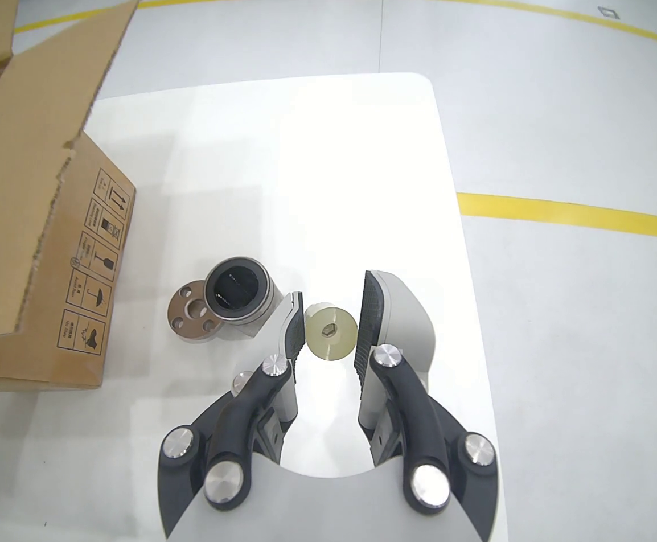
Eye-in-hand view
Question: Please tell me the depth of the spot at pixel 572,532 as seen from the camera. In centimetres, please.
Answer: 63.2 centimeters

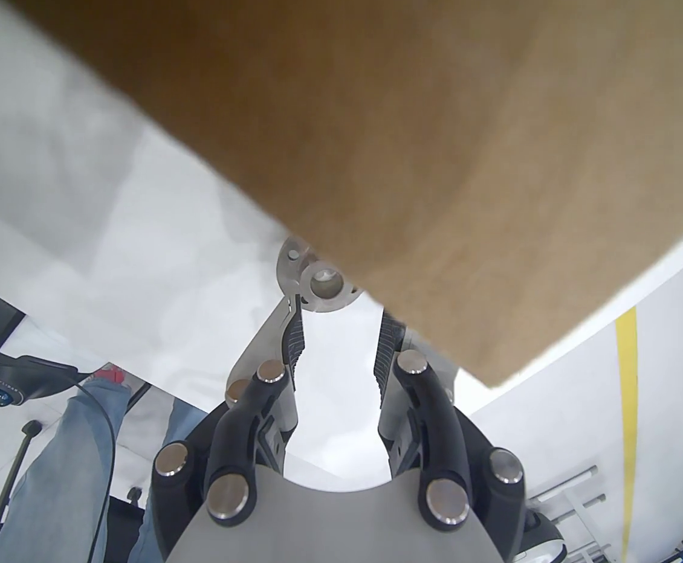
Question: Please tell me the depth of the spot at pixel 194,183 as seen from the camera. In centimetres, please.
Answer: 15.8 centimeters

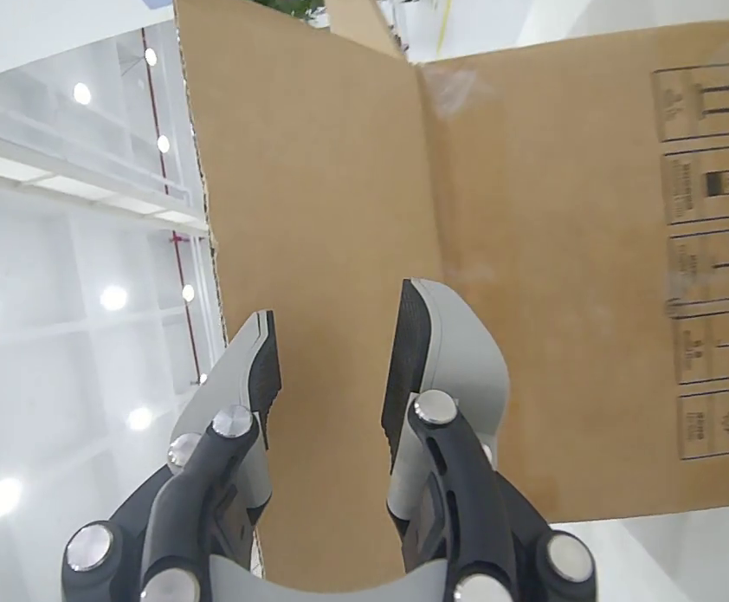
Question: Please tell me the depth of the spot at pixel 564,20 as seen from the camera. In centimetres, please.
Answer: 38.0 centimeters

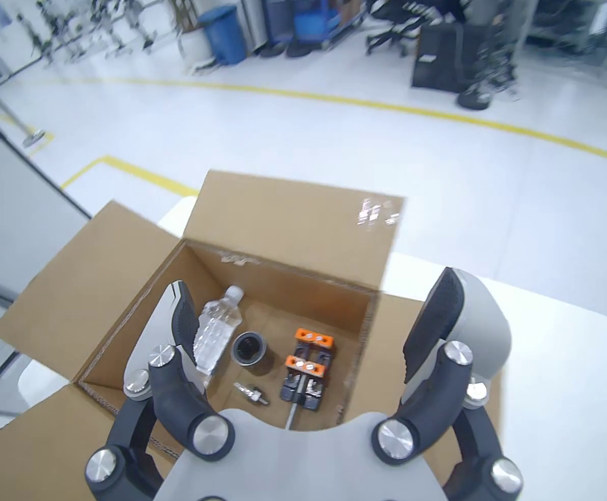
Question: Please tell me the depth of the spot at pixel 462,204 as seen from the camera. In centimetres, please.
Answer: 131.7 centimeters

